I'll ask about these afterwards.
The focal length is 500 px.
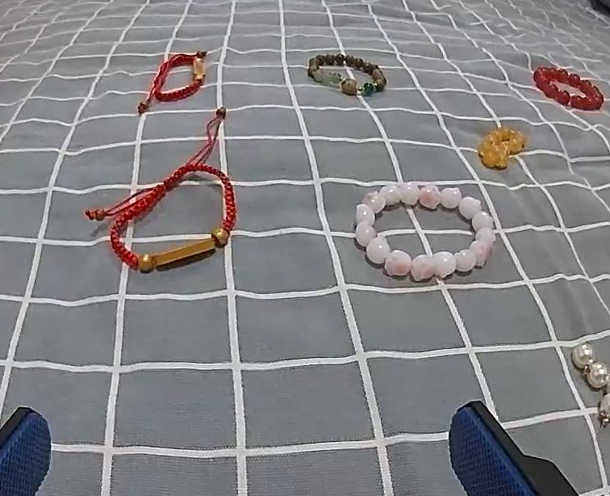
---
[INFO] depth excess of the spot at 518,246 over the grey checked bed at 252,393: 0.073 meters.
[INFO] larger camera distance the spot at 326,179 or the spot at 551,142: The spot at 551,142.
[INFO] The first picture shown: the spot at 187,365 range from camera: 0.190 meters.
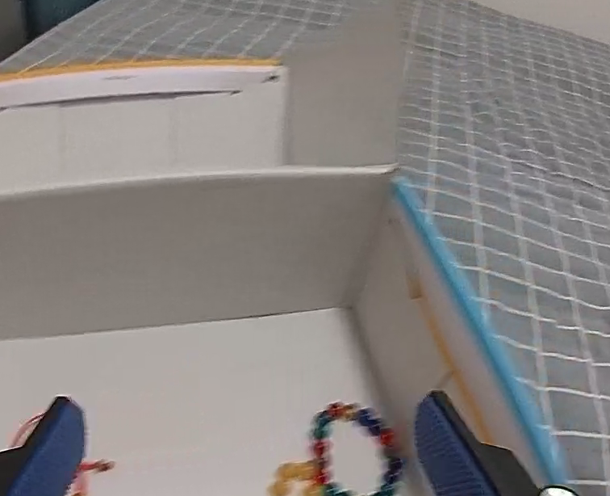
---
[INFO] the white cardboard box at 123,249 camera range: 0.269 meters.
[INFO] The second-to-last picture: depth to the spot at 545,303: 0.229 meters.
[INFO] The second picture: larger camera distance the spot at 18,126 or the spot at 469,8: The spot at 469,8.
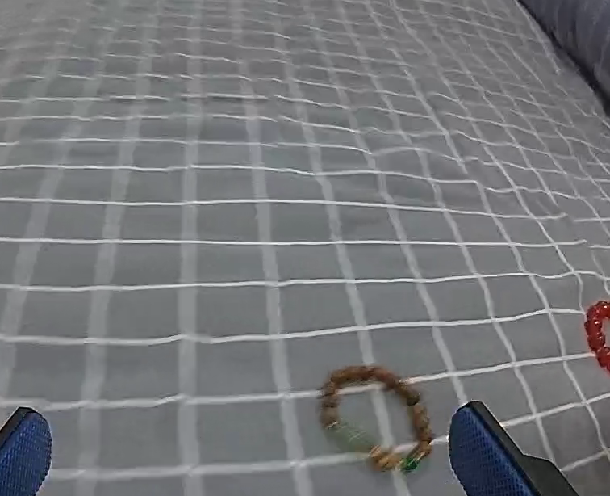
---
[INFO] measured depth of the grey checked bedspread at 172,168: 0.353 meters.
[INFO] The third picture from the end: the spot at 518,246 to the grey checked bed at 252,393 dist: 0.166 meters.
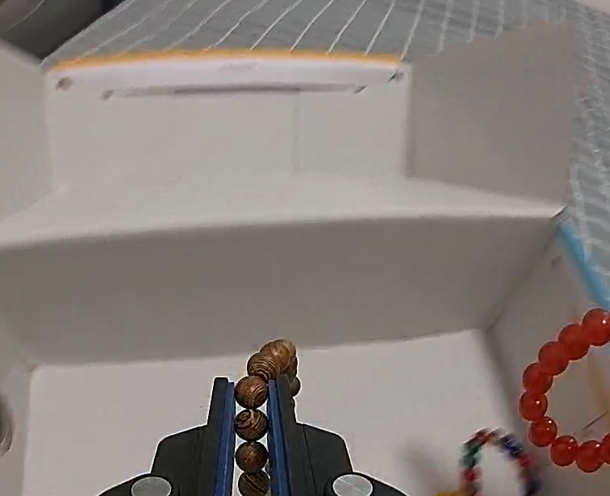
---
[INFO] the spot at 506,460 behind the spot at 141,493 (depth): 0.220 meters.
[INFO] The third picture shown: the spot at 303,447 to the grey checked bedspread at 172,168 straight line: 0.223 meters.
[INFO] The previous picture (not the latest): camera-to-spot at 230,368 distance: 0.248 meters.
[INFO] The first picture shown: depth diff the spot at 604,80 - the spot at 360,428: 0.281 meters.
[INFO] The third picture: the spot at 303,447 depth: 0.225 meters.
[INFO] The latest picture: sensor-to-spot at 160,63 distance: 0.410 meters.
